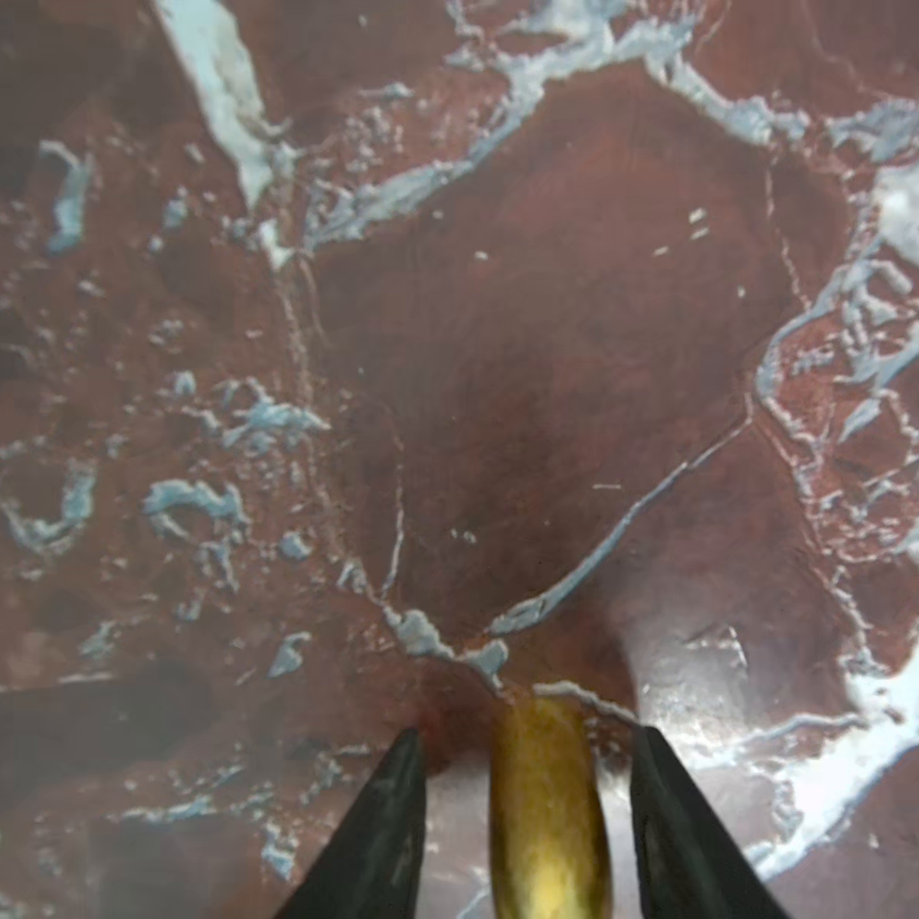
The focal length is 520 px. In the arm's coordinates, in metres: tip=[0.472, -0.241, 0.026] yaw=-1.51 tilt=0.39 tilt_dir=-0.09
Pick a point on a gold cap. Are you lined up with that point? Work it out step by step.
Gold cap: at (546, 811)
Spot straight below the gripper: (527, 748)
Gap right in the picture ≈ 0.001 m
Gap up in the picture ≈ 0.004 m
Picture right, in the arm's axes = (cos(yaw), sin(yaw)) = (cos(-1.51), sin(-1.51)) = (0.061, -0.998)
Picture up, in the arm's axes = (-sin(yaw), cos(yaw)) = (0.998, 0.061)
Move = gap right × picture right + gap up × picture up = 0.001 × (0.061, -0.998) + 0.004 × (0.998, 0.061) = (0.004, -0.001) m
Target = tip + move = (0.472, -0.241) + (0.004, -0.001) = (0.476, -0.242) m
Length of the move = √(0.004² + (-0.001)²) = 0.004 m
Lined up (within 0.02 m)? 0.004 < 0.02, so yes
